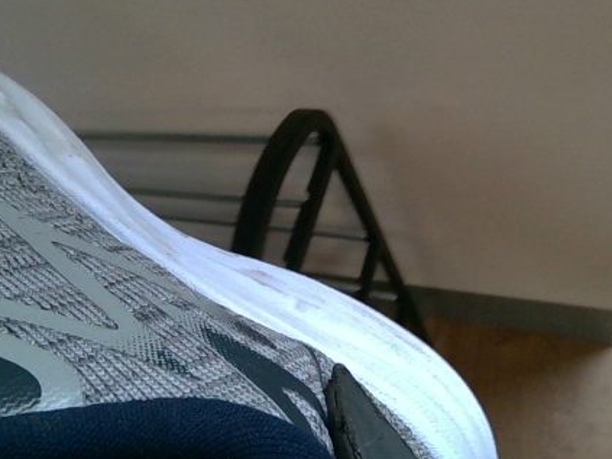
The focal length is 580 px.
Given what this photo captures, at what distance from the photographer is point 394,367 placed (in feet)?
0.426

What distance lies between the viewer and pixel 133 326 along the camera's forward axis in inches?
3.30

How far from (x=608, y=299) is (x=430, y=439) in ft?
1.921

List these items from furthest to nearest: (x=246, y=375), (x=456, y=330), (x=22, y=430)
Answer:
(x=456, y=330) > (x=246, y=375) > (x=22, y=430)

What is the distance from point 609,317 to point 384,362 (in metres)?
0.617

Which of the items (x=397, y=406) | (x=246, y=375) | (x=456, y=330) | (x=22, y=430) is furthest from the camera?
(x=456, y=330)

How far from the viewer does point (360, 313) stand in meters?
0.148

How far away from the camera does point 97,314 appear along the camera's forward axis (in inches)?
3.30

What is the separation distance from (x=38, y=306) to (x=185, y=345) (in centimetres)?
2.2

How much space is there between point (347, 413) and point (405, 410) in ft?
0.120

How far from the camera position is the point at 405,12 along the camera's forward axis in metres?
0.381

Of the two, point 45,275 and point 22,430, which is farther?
point 45,275

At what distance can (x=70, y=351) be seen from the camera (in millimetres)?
73

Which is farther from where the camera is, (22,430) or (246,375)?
(246,375)

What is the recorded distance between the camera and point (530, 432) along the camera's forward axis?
0.730 metres

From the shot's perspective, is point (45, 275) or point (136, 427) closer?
point (136, 427)

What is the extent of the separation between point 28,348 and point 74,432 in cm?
1.7

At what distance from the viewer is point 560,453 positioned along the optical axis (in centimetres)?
70.6

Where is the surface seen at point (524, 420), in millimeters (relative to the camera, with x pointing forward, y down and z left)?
(740, 244, -278)

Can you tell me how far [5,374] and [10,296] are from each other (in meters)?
0.019

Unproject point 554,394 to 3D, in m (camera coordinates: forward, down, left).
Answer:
(0.745, 0.212, -0.317)

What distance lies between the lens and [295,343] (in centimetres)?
10.0

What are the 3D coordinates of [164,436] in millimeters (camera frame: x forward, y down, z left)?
(64, 24, 16)
